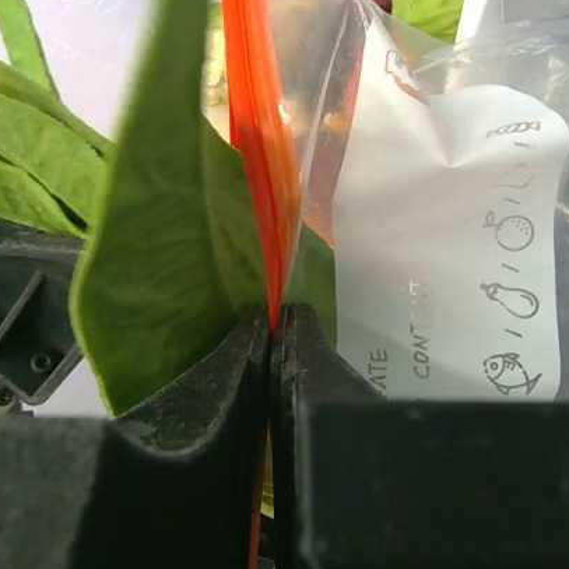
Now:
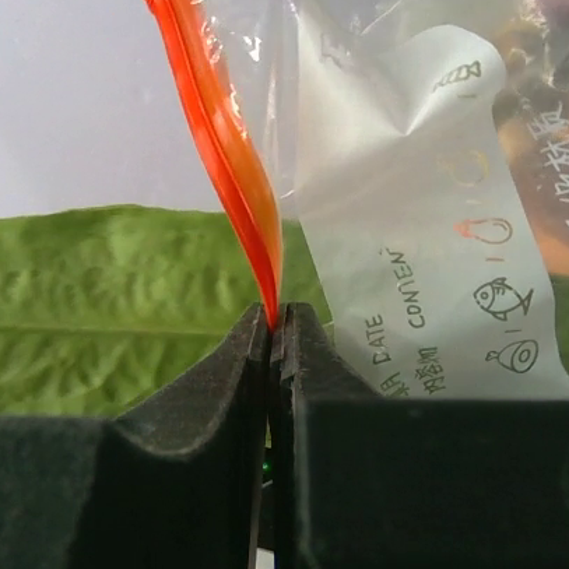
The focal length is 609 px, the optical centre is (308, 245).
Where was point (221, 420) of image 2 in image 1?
on the gripper
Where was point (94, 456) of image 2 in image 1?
on the gripper
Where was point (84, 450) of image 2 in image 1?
on the gripper
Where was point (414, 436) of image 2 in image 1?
on the gripper
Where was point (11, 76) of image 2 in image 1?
out of view
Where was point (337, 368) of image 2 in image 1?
on the gripper
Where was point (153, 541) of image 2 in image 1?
on the gripper
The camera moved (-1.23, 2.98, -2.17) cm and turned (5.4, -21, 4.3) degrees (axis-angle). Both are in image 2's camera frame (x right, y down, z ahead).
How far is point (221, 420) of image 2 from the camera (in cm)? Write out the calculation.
Same point in image 1: it moves with the camera, so can't triangulate
Estimated depth ≈ 7.8 cm
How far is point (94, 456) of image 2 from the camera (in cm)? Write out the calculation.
Same point in image 1: it moves with the camera, so can't triangulate
Estimated depth ≈ 3.9 cm
